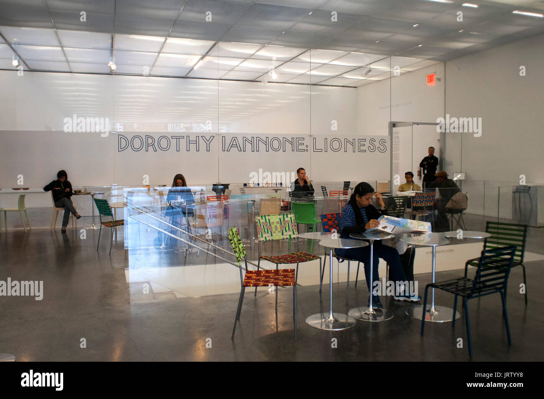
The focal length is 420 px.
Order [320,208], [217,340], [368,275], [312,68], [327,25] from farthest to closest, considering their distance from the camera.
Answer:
1. [312,68]
2. [327,25]
3. [320,208]
4. [368,275]
5. [217,340]

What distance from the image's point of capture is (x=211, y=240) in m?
5.41

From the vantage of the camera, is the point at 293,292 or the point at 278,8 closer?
the point at 293,292

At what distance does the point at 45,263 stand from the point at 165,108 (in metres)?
5.09

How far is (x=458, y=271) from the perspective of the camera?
5547 mm

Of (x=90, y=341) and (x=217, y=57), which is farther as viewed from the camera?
(x=217, y=57)

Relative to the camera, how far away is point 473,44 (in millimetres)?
10086

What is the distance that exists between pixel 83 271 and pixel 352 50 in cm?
831

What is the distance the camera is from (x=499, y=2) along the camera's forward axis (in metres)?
7.69

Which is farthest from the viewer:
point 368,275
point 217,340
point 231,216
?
point 231,216

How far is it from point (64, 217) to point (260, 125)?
508 cm

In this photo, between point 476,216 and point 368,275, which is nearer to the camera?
point 368,275

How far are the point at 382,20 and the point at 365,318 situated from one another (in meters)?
6.76

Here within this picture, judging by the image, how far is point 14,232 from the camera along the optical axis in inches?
360

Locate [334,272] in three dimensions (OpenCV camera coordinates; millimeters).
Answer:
(828, 963, 5562)

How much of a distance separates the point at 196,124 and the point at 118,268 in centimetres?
524

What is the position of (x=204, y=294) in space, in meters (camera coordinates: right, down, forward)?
(-0.75, 1.06, 4.68)

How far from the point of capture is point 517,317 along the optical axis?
12.8ft

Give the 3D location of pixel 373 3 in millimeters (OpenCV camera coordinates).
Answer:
(1826, -3524, 7566)

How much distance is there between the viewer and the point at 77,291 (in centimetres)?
482

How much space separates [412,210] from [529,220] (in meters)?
2.93

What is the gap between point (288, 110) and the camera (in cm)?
1103

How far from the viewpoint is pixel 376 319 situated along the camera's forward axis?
384 centimetres
